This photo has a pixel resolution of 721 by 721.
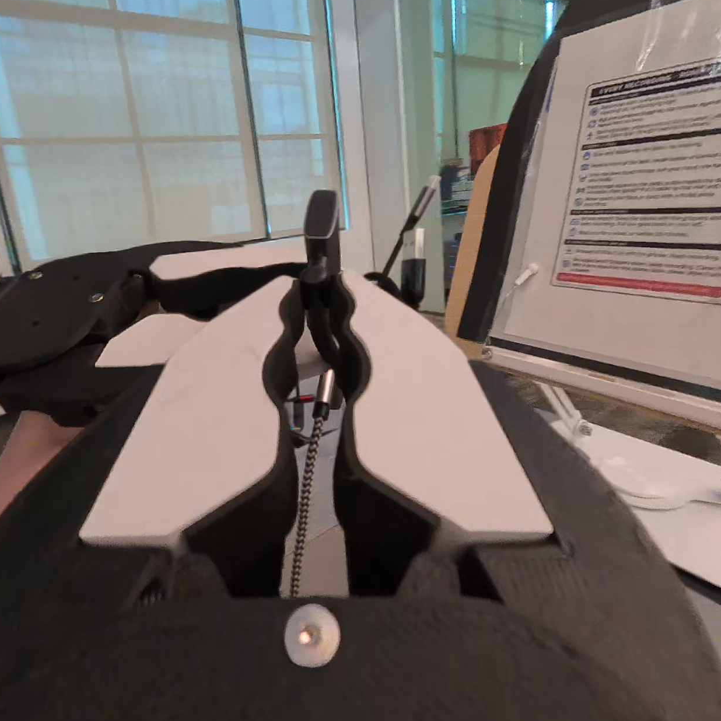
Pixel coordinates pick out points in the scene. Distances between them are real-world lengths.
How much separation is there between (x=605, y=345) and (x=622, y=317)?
2.6 cm

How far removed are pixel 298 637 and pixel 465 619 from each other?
18 millimetres

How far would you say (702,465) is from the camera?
0.516 m

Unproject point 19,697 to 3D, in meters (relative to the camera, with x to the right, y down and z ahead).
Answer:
(-0.033, 0.032, 0.047)

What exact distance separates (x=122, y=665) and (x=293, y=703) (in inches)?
0.70

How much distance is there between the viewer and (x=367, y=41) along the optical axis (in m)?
3.195

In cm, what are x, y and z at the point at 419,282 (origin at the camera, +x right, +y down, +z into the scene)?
(2.0, -2.9, 16.5)

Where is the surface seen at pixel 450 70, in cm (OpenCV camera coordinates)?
(80.0, -264.7, 404.1)

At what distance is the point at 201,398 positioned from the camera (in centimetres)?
8.5

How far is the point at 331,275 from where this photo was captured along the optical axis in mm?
133

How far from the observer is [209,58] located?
2723 millimetres

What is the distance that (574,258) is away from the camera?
42.2 cm

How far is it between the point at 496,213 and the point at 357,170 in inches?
132.46

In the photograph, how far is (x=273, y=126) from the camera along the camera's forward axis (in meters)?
3.111

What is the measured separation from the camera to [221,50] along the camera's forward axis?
2.757 metres

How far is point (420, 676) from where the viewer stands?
0.170 feet
